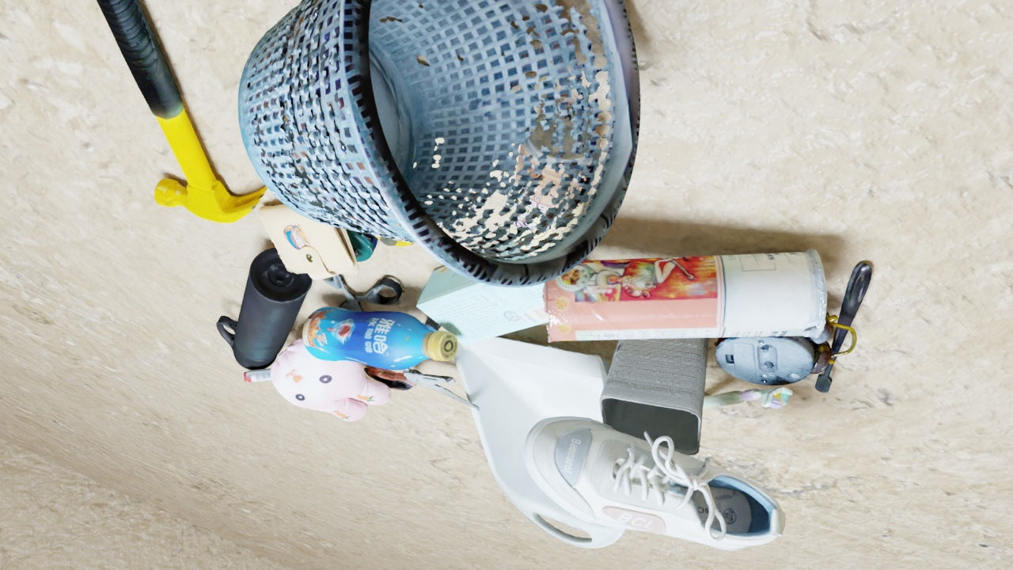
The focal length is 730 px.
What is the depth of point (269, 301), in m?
0.861
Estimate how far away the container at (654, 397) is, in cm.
69.6
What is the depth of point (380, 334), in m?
0.776
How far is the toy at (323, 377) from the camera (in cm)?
95.7
